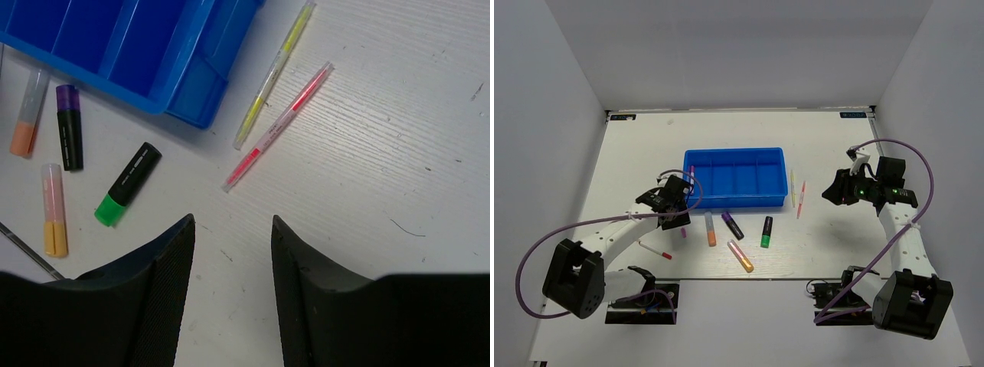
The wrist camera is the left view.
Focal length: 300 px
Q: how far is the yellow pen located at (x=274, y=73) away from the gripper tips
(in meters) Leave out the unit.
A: 0.184
